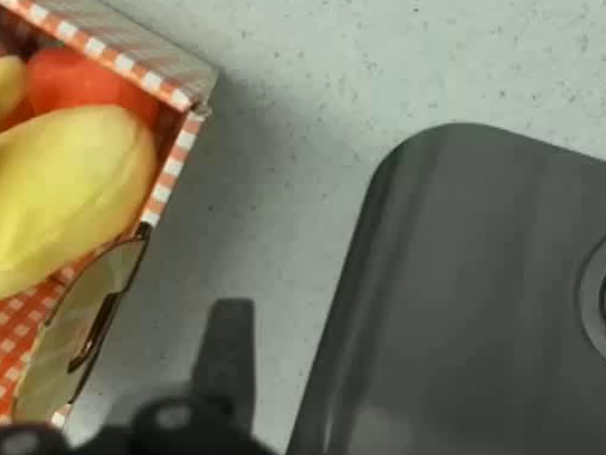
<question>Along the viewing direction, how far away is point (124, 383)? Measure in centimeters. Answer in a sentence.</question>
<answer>The camera is separated from point (124, 383) by 44.8 centimeters.</answer>
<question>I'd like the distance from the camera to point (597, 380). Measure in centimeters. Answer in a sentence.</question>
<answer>The z-distance from the camera to point (597, 380) is 56.3 centimeters.</answer>
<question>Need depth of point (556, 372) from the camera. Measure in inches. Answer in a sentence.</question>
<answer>The z-distance from the camera to point (556, 372) is 22.3 inches.</answer>
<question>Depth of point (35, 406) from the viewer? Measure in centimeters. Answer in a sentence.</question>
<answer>From the viewpoint of this photo, point (35, 406) is 30.3 centimeters away.</answer>
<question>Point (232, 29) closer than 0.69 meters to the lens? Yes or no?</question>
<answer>yes</answer>
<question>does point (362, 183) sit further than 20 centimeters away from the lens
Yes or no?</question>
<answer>yes</answer>
